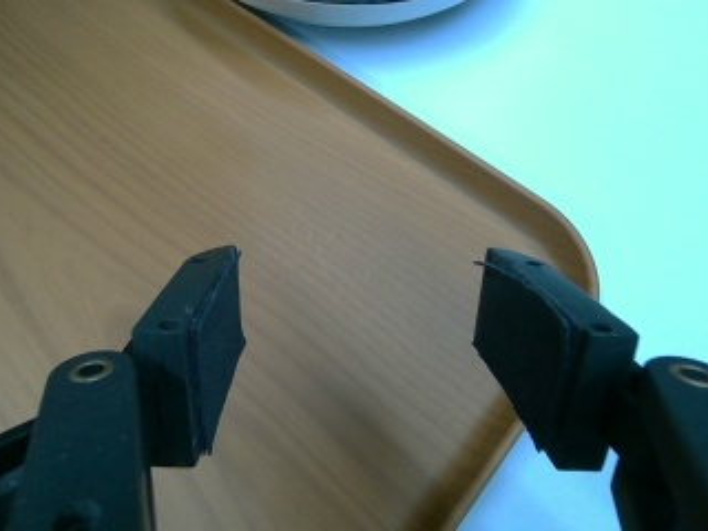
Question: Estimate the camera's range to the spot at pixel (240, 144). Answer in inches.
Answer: Somewhere near 7.4 in.

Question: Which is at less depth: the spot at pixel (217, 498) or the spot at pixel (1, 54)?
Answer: The spot at pixel (217, 498) is in front.

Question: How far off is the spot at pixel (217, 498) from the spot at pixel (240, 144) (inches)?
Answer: 5.0 in or so.

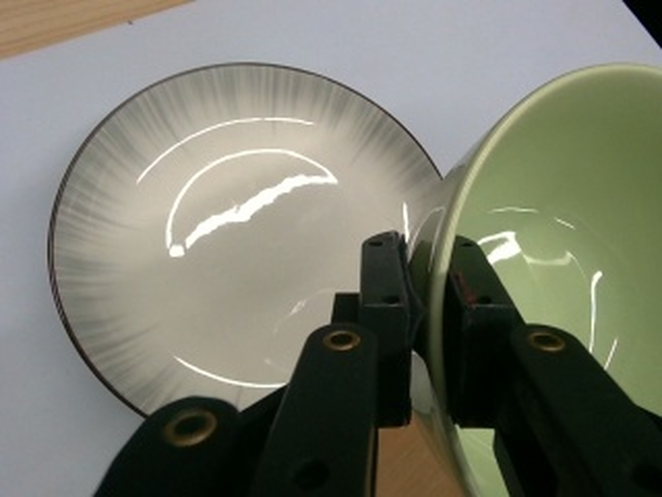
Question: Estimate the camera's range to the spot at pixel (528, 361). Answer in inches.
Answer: Somewhere near 2.5 in.

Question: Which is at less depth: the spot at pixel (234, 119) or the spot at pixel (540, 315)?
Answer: The spot at pixel (540, 315) is in front.

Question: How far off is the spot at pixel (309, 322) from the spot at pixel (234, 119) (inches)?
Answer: 5.2 in or so.

